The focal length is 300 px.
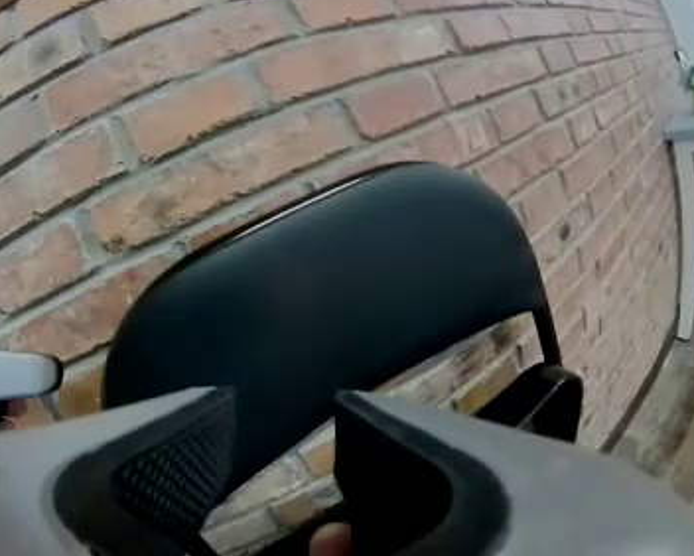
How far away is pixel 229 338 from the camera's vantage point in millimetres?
204

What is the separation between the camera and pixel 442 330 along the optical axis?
279 millimetres

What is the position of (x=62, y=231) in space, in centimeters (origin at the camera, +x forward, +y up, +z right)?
(17.0, 3.1, -22.2)

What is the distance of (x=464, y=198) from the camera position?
26.9cm

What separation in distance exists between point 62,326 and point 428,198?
330mm

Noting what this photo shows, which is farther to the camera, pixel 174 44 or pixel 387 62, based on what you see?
pixel 387 62

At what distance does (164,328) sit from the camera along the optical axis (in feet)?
0.61

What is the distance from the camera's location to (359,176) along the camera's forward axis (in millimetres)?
241

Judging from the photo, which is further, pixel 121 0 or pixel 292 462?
pixel 292 462

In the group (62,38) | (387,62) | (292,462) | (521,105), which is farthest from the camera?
(521,105)

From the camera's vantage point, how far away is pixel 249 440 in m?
0.22

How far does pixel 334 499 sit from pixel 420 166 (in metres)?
0.37

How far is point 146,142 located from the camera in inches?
7.34

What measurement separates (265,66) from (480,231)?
0.25 metres

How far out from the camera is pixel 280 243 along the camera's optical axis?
0.21 m

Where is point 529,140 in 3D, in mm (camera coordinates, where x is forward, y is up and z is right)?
(354, 170, 246)

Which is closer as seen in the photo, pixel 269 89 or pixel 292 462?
pixel 269 89

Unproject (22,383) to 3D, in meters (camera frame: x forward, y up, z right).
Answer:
(0.098, -0.062, -0.162)

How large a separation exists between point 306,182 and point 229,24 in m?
0.16

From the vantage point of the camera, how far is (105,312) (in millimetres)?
194

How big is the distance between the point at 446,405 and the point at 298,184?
30.5cm

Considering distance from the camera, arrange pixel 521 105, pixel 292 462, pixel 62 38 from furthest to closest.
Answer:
1. pixel 521 105
2. pixel 292 462
3. pixel 62 38

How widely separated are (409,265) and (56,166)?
0.30 meters
